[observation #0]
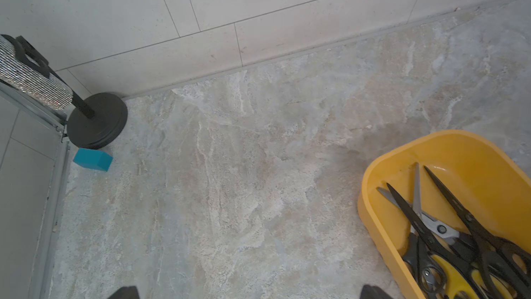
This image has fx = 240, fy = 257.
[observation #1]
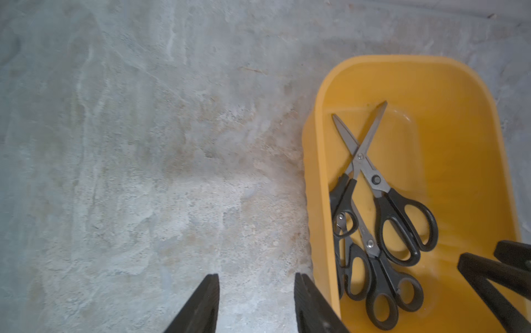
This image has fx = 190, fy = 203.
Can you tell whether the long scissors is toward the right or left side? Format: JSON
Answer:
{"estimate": "right"}
